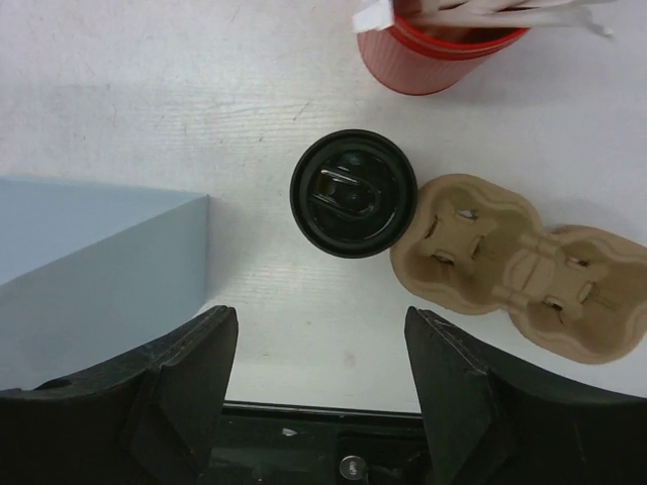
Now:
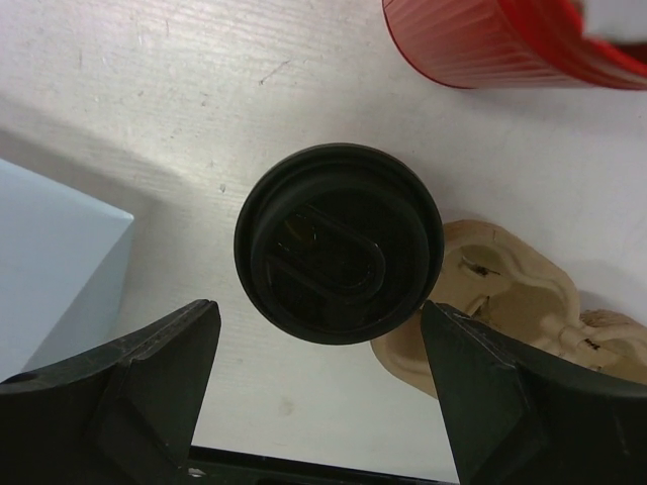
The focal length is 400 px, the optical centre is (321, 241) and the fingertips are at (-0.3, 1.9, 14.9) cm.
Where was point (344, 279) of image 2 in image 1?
[356, 207]
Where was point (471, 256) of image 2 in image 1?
[456, 202]
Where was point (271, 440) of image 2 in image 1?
[342, 392]
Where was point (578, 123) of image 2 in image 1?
[518, 101]
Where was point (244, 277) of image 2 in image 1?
[298, 217]
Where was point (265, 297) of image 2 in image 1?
[312, 224]
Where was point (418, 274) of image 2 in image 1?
[400, 194]
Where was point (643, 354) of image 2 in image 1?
[607, 251]
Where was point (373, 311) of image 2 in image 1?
[378, 224]
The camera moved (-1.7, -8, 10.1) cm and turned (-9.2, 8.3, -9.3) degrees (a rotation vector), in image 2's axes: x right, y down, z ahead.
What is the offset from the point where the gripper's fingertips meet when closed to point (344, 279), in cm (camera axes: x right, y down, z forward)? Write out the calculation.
In image 1: (356, 207)
Lens distortion: small
Corrected for the turn = (356, 207) rotated by (9.2, -8.3, 9.3) degrees = (309, 143)
Parallax in y = 143 - 279 = -136 px
Pixels from centre = 143 - 241 = -98 px
Depth = (focal length * move down - pixels from centre * move ahead) / parallax = (400 * (-8) - (-98) * 10.1) / (-136) = (-3200 - (-989.8)) / (-136) = -2210.2 / (-136) = 16.3 cm
Right of the camera = (x - centre x) * depth / focal length = (344 - 321) * 16.3 / 400 = 0.9 cm
Down from the camera = (y - centre y) * depth / focal length = (279 - 241) * 16.3 / 400 = 1.5 cm
Offset = (right, down, depth) - fingertips = (0.9, 1.5, 16.3) - (-0.3, 1.9, 14.9) = (1.2, -0.4, 1.4) cm
Between the fingers? maybe
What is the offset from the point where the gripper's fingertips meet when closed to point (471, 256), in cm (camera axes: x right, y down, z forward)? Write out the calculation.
In image 1: (456, 202)
Lens distortion: small
Corrected for the turn = (456, 202) rotated by (9.2, -8.3, 9.3) degrees = (406, 156)
Parallax in y = 156 - 256 = -100 px
Pixels from centre = 156 - 241 = -85 px
Depth = (focal length * move down - pixels from centre * move ahead) / parallax = (400 * (-8) - (-85) * 10.1) / (-100) = (-3200 - (-858.5)) / (-100) = -2341.5 / (-100) = 23.4 cm
Right of the camera = (x - centre x) * depth / focal length = (471 - 321) * 23.4 / 400 = 8.8 cm
Down from the camera = (y - centre y) * depth / focal length = (256 - 241) * 23.4 / 400 = 0.9 cm
Offset = (right, down, depth) - fingertips = (8.8, 0.9, 23.4) - (-0.3, 1.9, 14.9) = (9.1, -1.0, 8.5) cm
Between the fingers? no
